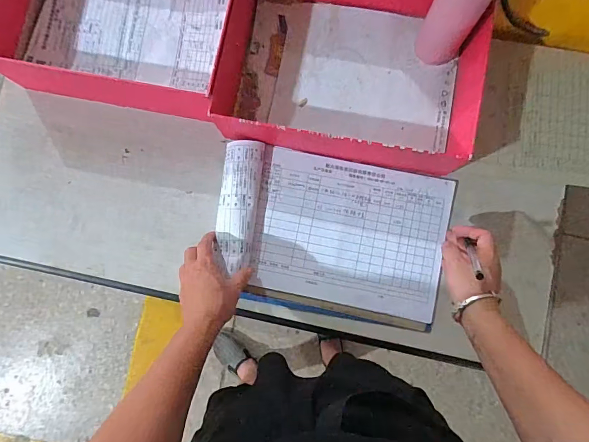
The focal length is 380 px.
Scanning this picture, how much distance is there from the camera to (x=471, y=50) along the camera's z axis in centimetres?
53.3

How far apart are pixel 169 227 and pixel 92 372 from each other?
0.98m

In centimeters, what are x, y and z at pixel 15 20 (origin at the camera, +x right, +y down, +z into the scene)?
(-42.1, -30.2, 57.4)

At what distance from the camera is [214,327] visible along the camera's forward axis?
17.61 inches

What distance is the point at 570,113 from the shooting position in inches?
22.48

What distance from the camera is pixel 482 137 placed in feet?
1.88

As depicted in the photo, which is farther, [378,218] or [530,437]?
[378,218]

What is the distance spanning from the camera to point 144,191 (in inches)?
23.40

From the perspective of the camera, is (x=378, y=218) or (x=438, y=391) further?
(x=438, y=391)

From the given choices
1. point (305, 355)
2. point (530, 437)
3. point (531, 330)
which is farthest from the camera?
point (305, 355)

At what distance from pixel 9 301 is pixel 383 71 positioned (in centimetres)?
142.2

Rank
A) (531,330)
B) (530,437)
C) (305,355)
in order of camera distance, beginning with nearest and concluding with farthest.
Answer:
(530,437)
(531,330)
(305,355)

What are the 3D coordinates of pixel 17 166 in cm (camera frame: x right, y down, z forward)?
(-43.9, -8.7, 60.4)

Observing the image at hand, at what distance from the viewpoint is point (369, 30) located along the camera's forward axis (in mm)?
594

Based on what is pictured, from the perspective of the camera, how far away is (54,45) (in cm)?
60.2

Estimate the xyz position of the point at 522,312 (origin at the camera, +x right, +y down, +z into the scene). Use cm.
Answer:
(33.2, 13.4, 55.7)

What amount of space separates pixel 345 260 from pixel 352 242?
1.14 inches

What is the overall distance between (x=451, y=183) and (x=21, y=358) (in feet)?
4.75

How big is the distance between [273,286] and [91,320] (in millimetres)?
1012

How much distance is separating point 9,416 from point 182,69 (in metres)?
1.33

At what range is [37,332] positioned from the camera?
129.2 centimetres

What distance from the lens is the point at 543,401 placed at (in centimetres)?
37.0
